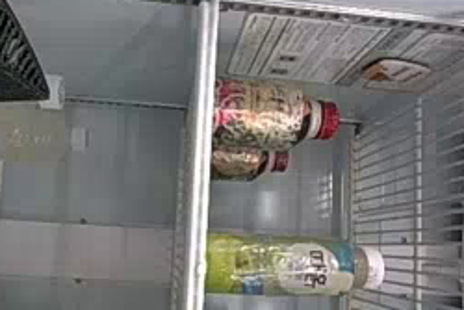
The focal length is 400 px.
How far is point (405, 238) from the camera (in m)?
0.554
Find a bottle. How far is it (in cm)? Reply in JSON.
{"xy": [260, 264], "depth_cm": 35.6}
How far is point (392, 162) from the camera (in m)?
0.570
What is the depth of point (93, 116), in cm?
63.8
